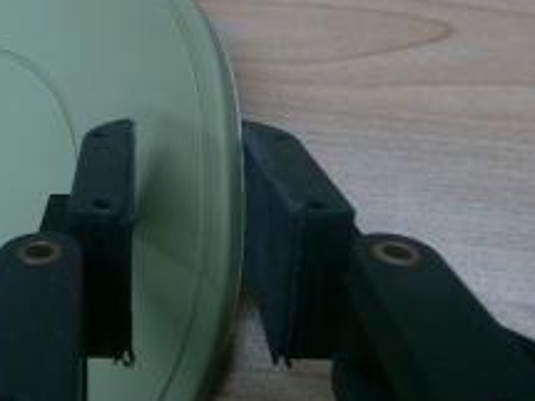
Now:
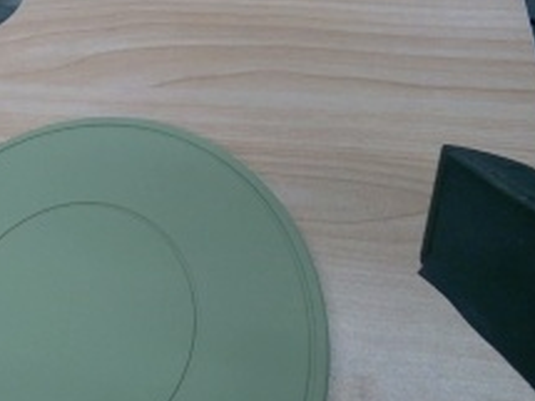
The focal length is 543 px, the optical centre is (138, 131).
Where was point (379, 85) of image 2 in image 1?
out of view
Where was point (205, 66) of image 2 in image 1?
out of view
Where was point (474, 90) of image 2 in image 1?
out of view
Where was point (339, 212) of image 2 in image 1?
[297, 49]
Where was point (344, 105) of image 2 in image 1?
out of view
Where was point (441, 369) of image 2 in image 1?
hidden
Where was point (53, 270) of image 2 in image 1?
out of view
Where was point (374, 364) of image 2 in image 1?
hidden
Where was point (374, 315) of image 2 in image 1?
hidden
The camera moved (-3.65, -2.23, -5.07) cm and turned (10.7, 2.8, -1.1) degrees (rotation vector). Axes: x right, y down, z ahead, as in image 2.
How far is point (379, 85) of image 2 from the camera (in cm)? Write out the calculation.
Same point in image 1: out of view, so can't triangulate
Estimated depth ~ 20.9 cm
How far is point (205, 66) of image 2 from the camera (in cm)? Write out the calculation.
Same point in image 1: out of view, so can't triangulate
Estimated depth ~ 23.0 cm
